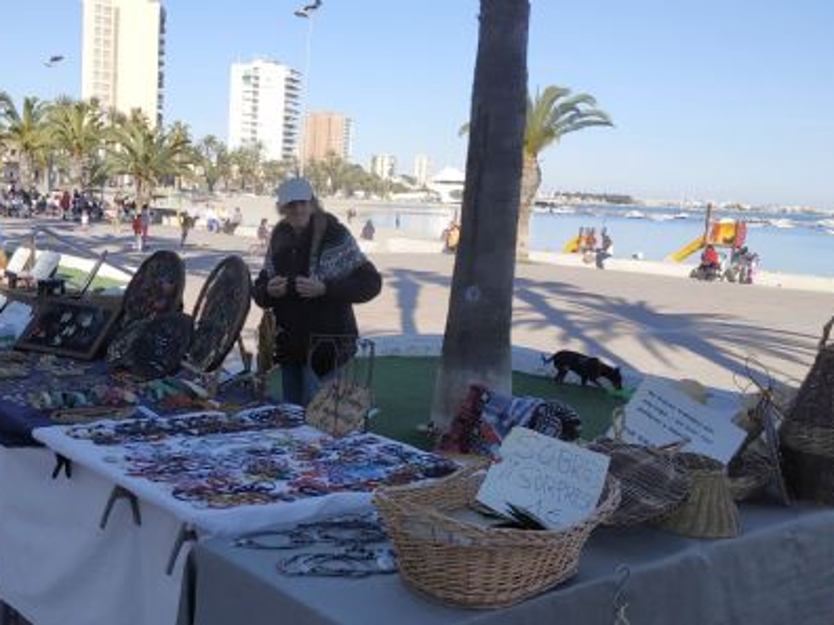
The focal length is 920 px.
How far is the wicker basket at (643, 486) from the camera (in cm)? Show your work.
Endpoints: (586, 445), (686, 493)
Actual size: about 25.9 cm
Size in pixels = sqrt((686 - 586)^2 + (493 - 445)^2) = 111 px
Depth = focal length * actual size / size in pixels = 920 * 25.9 / 111 = 214.7 cm
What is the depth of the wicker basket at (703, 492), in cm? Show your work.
Endpoints: (699, 454), (699, 538)
Actual size: about 19.6 cm
Size in pixels = 538 - 454 = 84 px
Depth = focal length * actual size / size in pixels = 920 * 19.6 / 84 = 214.7 cm
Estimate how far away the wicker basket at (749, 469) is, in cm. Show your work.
Endpoints: (754, 440), (754, 498)
Actual size: about 15.6 cm
Size in pixels = 498 - 440 = 58 px
Depth = focal length * actual size / size in pixels = 920 * 15.6 / 58 = 247.4 cm
